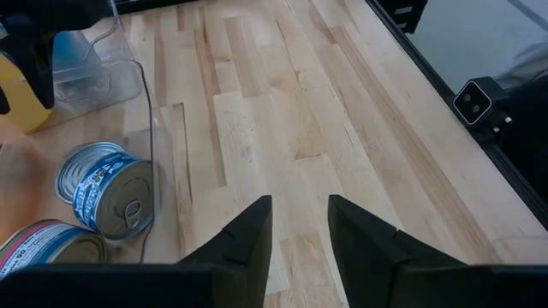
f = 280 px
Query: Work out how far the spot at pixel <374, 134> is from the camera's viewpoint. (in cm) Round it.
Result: Somewhere near 36 centimeters.
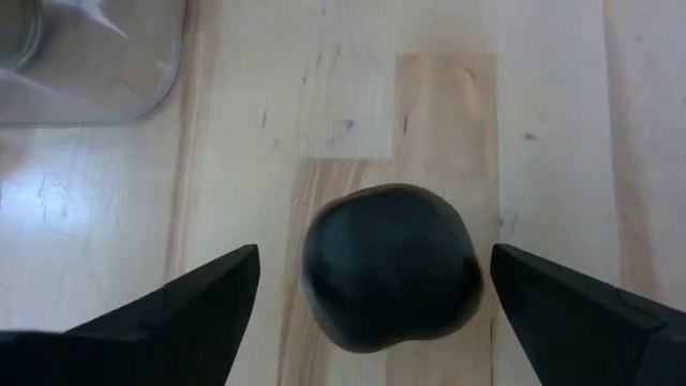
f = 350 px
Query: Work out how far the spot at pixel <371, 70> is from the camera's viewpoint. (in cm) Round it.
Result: Somewhere near 16 centimeters.
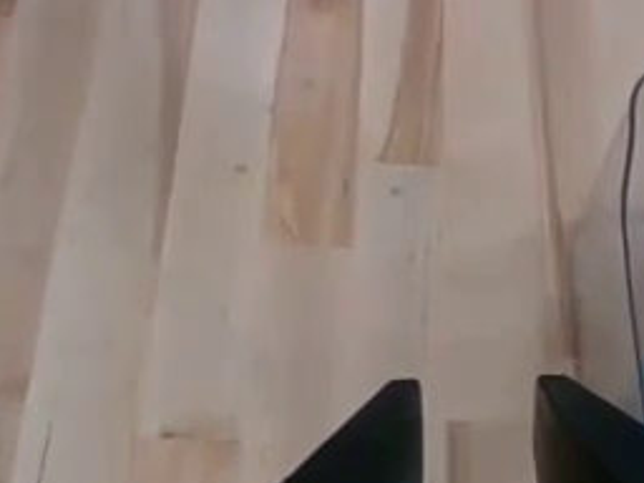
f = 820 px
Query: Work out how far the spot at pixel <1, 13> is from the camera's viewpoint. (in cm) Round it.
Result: Somewhere near 44 centimeters.
